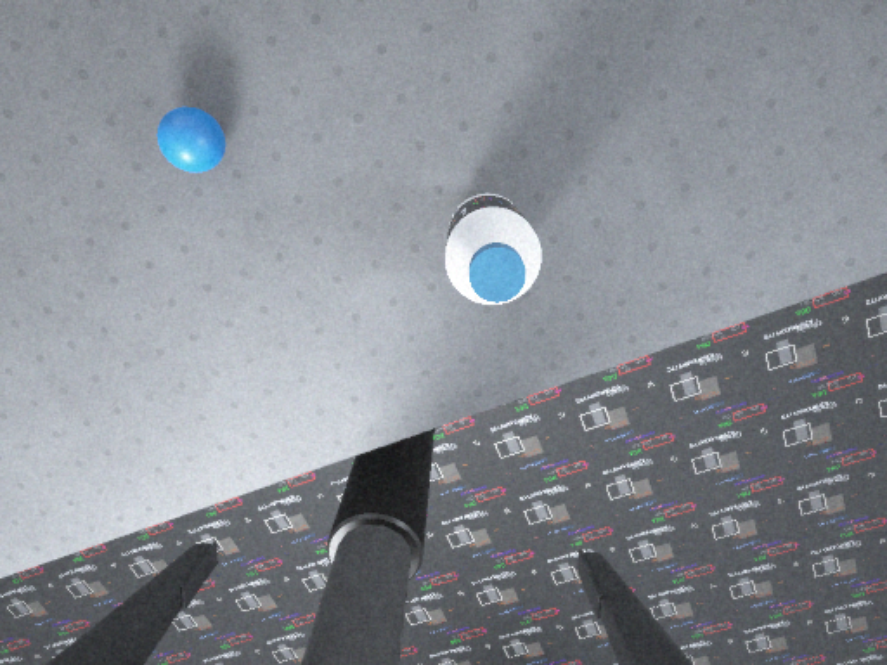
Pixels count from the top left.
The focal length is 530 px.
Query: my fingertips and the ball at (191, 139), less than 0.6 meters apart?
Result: yes
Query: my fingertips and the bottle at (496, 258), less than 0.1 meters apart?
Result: no
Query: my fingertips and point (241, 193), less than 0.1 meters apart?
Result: no
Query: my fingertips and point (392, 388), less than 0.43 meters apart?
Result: yes
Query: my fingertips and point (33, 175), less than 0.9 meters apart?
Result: yes
